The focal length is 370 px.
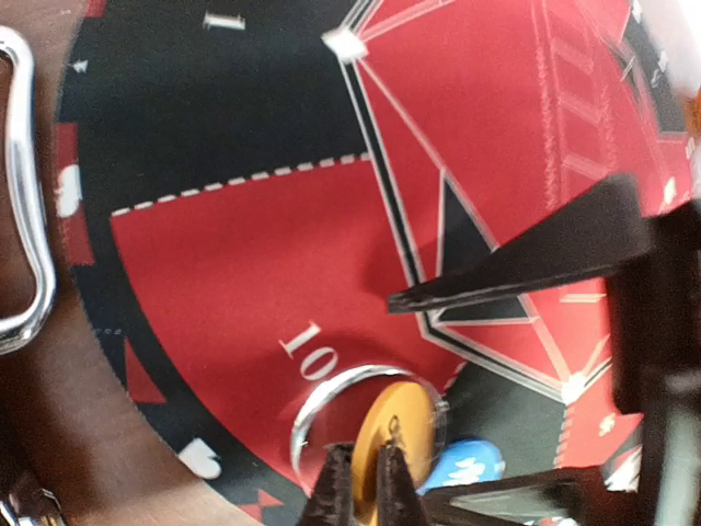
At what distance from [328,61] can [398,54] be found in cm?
3.1

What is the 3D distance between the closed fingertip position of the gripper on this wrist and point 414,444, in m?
0.024

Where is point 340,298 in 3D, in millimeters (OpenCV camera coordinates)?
(-7, 8, 123)

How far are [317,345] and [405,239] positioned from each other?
49mm

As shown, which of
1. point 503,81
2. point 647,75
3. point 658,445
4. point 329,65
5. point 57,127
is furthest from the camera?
point 647,75

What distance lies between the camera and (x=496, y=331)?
5.97 inches

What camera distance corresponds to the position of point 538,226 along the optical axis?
0.265ft

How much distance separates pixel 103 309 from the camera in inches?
3.67

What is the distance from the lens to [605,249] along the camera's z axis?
0.229 feet

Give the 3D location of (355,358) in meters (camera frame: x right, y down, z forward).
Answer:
(-0.002, 0.029, 0.126)

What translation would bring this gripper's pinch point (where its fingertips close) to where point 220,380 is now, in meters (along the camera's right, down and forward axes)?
(-0.046, -0.019, 0.015)

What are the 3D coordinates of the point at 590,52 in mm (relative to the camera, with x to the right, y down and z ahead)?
(155, -151, 185)

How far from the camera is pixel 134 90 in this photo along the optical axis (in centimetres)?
9.3

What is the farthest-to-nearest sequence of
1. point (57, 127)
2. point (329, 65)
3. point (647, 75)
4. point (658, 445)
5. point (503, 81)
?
point (647, 75) > point (503, 81) > point (329, 65) > point (57, 127) > point (658, 445)

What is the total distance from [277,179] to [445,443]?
124 millimetres

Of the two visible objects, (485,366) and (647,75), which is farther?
(647,75)

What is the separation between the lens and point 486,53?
0.146 metres

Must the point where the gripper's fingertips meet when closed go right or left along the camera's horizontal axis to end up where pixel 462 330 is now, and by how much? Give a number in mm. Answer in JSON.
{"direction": "right", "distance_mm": 40}

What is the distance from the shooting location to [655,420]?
2.58 inches

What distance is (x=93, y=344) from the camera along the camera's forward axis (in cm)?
9.4

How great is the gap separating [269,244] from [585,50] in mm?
235

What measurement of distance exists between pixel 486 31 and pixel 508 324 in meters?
0.142

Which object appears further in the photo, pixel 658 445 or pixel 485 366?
pixel 485 366

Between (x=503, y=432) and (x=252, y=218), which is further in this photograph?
(x=503, y=432)

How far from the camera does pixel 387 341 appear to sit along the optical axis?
0.429 feet

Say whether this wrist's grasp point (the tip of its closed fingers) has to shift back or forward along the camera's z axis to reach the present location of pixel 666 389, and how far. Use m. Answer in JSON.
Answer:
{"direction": "back", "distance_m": 0.032}

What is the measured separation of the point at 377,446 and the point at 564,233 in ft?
0.232
